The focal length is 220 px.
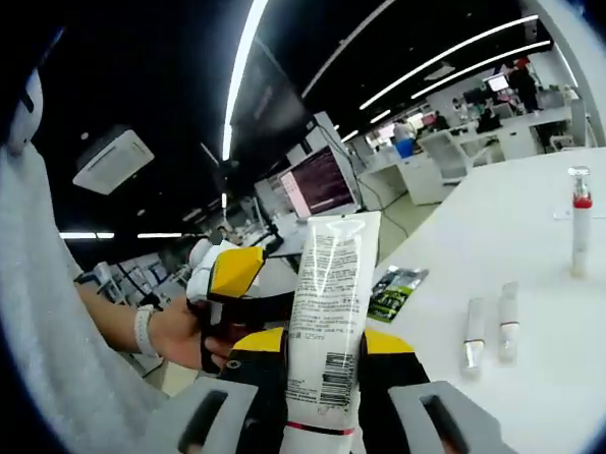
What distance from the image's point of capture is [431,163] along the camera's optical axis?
2184 mm

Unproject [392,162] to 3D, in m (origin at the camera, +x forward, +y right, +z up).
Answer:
(2.848, 1.285, 0.954)

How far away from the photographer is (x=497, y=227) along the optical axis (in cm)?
36.0

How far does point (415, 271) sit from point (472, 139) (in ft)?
7.153

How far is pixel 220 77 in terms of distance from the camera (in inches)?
80.25

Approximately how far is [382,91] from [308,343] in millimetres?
5673

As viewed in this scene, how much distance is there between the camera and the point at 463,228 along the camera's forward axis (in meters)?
0.454

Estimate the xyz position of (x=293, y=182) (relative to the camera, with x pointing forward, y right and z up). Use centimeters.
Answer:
(88.5, -3.9, 18.4)

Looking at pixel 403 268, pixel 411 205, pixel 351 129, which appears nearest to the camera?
pixel 403 268

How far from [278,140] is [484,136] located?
213.0 centimetres

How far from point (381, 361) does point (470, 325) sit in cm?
24.1

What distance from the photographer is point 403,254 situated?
52.8cm

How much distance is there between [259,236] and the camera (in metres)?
1.445

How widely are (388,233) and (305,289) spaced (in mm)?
2721

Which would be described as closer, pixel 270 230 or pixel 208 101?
pixel 270 230

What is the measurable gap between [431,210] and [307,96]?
316.1cm

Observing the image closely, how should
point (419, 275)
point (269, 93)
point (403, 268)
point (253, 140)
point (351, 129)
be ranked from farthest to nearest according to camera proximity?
point (351, 129) → point (253, 140) → point (269, 93) → point (403, 268) → point (419, 275)

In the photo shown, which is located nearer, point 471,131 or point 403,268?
point 403,268

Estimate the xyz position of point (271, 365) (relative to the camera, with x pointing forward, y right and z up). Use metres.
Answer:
(0.071, -0.014, -0.054)

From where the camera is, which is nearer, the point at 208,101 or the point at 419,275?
the point at 419,275

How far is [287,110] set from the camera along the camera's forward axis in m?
0.567

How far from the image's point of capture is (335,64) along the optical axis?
284.3 cm

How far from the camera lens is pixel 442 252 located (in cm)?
42.9
